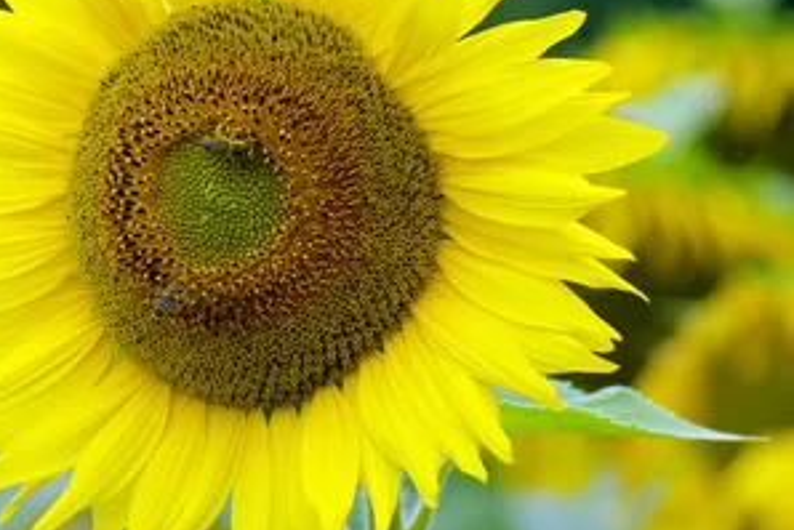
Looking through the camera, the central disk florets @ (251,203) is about 86 centimeters away.
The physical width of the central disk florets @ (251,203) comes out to 10 centimeters.
